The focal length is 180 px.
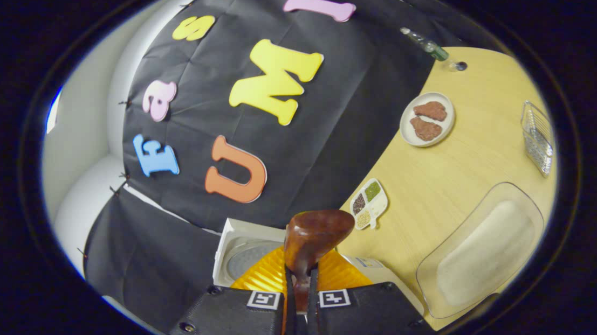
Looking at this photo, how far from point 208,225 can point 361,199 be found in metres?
0.803

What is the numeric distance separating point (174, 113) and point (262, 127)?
49.0 cm

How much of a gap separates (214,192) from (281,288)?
2.745 ft

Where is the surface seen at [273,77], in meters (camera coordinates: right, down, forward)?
(-0.099, -0.403, 0.596)

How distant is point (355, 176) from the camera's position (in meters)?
0.723

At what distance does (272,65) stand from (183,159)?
25.99 inches

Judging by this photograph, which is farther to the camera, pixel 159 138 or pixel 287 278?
pixel 159 138

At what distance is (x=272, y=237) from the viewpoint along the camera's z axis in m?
0.303

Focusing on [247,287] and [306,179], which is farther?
[306,179]

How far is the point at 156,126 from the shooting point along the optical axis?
27.11 inches

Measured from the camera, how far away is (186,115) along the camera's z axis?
26.41 inches

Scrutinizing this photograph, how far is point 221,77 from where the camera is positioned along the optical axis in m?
0.601

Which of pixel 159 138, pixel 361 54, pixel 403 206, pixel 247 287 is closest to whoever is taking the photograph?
pixel 247 287

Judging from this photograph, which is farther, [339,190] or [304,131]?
[339,190]

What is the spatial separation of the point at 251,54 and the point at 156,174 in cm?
86.5

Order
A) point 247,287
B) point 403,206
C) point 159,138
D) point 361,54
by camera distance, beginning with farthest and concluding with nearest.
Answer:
point 159,138 > point 361,54 > point 403,206 > point 247,287

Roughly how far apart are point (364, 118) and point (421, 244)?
1.750 ft

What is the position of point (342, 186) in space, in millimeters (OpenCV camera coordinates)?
(196, 92, 746)

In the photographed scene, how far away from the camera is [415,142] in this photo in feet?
1.398

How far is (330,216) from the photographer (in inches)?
3.03

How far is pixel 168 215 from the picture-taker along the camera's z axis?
2.211ft

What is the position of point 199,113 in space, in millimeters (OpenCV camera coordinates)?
(-449, -284, 668)

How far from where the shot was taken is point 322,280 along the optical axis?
79mm
